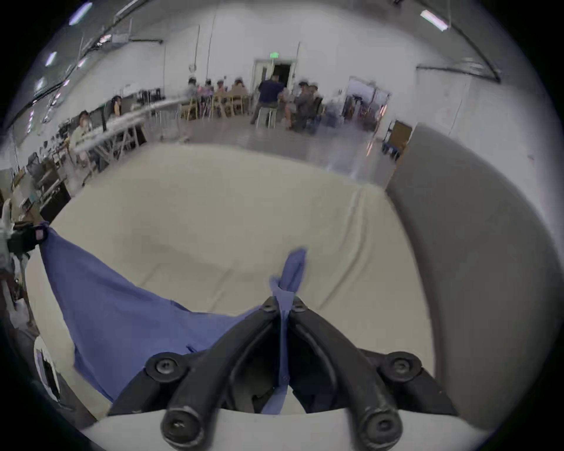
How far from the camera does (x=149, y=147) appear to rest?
3.215ft

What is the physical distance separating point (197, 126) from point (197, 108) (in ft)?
3.476

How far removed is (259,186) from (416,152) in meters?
0.867

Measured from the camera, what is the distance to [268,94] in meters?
2.736

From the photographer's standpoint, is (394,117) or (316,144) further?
(394,117)

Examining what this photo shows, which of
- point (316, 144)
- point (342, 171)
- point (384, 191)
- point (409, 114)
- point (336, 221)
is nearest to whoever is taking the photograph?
point (336, 221)

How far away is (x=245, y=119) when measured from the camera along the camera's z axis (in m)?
3.996

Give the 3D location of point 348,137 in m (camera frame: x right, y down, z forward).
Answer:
(2.046, -2.728, 4.437)

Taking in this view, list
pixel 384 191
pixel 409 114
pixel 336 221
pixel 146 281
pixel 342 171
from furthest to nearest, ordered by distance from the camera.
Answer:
pixel 409 114 → pixel 342 171 → pixel 384 191 → pixel 336 221 → pixel 146 281

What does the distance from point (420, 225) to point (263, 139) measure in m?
2.895

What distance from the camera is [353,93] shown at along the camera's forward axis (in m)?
4.554

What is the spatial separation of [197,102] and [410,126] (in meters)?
6.063

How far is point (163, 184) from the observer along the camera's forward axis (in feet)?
2.189

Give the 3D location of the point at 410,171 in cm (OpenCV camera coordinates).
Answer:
(70.5, -29.8, 71.0)

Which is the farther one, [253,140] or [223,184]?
[253,140]

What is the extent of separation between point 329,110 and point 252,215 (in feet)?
20.540

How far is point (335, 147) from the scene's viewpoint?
3.257 metres

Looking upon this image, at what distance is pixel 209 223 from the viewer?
54.6cm

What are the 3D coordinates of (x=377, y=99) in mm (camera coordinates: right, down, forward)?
(3672, -4832, 4475)

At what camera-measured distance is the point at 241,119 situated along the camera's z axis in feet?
13.002

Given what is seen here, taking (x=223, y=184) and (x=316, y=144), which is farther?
(x=316, y=144)

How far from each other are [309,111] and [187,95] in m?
3.292

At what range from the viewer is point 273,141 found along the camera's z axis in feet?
9.182
